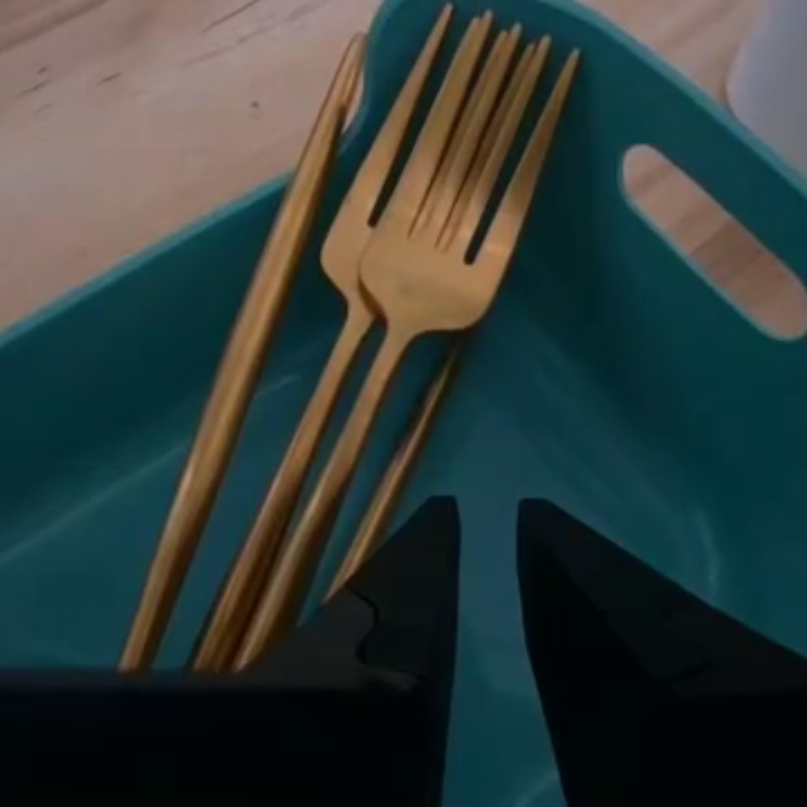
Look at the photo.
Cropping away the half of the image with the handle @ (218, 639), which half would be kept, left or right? right
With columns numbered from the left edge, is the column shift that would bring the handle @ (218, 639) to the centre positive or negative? positive
